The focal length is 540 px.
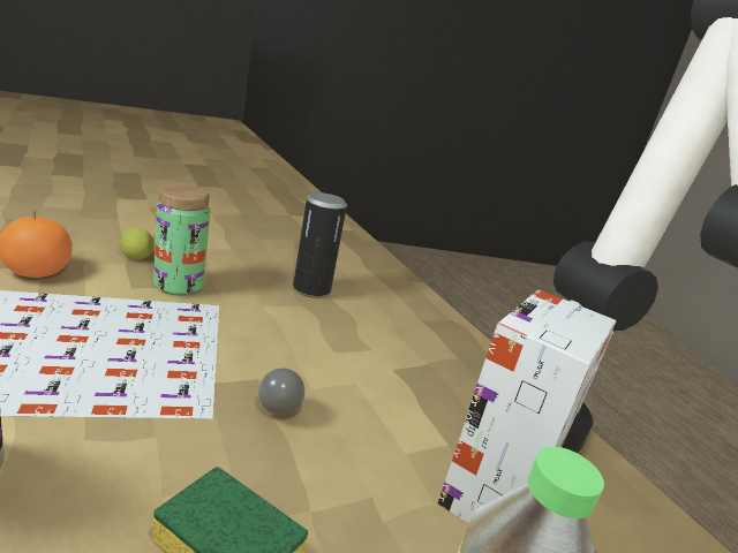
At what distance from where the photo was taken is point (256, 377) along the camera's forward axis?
0.54 meters

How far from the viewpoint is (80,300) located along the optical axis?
2.002 ft

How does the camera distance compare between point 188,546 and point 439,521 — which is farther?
point 439,521

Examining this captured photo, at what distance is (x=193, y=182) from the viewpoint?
109.6 centimetres

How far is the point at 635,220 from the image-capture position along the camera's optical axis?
1.486ft

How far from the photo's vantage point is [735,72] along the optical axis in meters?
0.40

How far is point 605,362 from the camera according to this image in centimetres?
252.3

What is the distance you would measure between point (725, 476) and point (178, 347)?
2.07 metres

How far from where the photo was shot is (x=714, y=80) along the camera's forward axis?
415 mm

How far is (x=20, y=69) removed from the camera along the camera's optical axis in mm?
1524

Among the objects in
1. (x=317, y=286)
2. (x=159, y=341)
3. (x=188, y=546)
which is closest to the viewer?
(x=188, y=546)

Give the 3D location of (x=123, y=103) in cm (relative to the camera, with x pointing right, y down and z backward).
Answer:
(-75.8, -53.7, -167.1)

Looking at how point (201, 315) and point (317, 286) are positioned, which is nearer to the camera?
point (201, 315)

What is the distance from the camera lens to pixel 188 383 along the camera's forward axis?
0.52 metres

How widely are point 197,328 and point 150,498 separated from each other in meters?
0.24

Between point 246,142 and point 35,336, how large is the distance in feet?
3.63

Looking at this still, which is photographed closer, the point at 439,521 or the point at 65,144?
the point at 439,521

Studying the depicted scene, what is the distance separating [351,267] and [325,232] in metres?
0.17

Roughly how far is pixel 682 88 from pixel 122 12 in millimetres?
1612

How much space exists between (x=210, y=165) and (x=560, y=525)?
1.16m

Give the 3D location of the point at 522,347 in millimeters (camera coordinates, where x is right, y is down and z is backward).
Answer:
(104, 48, -365)

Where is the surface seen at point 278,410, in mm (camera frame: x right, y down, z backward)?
(-80, 119, -480)

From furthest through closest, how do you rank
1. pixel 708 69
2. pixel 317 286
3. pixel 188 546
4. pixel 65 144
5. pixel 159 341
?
pixel 65 144 > pixel 317 286 > pixel 159 341 > pixel 708 69 > pixel 188 546
